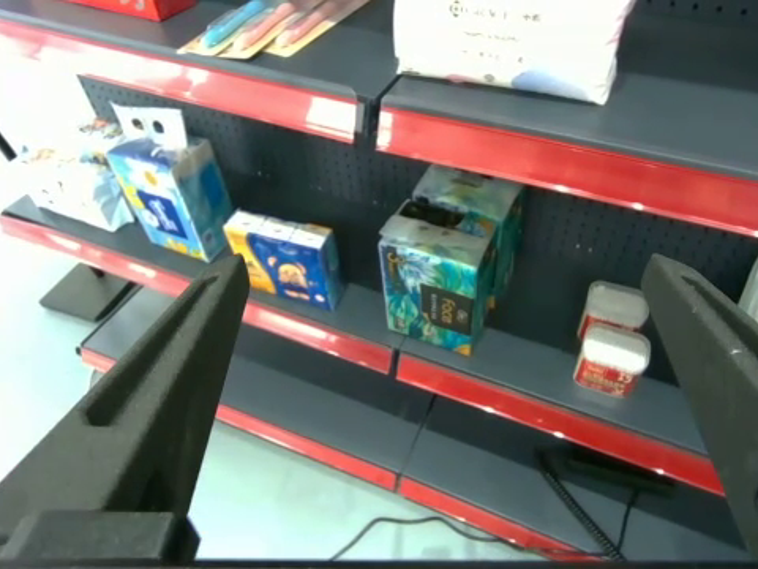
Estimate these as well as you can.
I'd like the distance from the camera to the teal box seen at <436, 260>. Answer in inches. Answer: 24.3 inches.
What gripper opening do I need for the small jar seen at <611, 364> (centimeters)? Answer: 7.8 centimeters.
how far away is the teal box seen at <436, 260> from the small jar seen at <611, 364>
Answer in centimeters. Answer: 26.1 centimeters.
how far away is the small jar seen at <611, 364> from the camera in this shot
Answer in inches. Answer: 25.9 inches.
